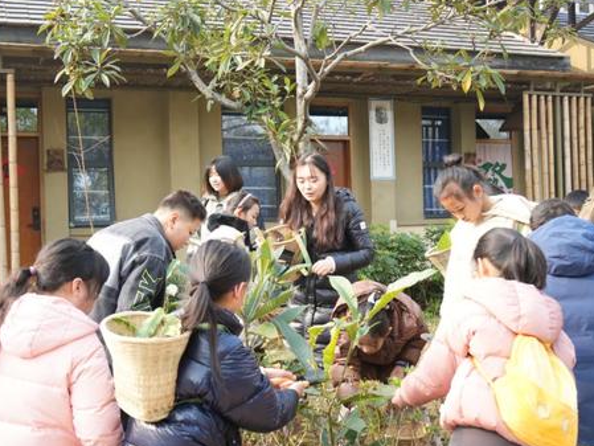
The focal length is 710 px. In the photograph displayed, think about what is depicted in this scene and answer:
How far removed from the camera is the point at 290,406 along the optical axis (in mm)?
2390

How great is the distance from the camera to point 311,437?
295 centimetres

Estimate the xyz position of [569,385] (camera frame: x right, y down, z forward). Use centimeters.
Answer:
(88, 52, 234)

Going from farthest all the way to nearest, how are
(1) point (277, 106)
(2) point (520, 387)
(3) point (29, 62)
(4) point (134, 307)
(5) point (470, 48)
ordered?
(5) point (470, 48)
(3) point (29, 62)
(1) point (277, 106)
(4) point (134, 307)
(2) point (520, 387)

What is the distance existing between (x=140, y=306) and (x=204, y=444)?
877 mm

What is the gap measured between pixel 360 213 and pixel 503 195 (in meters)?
0.79

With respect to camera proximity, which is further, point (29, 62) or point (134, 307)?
point (29, 62)

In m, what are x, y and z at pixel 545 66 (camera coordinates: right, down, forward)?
(3.93, -2.47, 11.51)

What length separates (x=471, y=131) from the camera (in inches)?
471

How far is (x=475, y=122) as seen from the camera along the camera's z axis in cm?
1210

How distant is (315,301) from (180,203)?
118 centimetres

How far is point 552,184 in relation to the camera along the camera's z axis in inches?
423

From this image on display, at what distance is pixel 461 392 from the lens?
2.44 meters

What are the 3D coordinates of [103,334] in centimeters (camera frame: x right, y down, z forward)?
(-60, 35, 220)

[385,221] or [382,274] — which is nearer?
[382,274]

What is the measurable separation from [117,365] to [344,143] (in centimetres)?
954

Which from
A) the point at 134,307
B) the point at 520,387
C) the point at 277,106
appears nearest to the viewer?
the point at 520,387

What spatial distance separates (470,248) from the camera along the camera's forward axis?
3601 mm

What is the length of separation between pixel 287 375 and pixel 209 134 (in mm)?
8088

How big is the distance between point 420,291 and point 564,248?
239 inches

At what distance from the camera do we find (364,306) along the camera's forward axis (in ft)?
11.5

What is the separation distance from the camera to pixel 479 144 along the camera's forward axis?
1234cm

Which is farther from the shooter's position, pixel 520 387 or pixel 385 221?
pixel 385 221
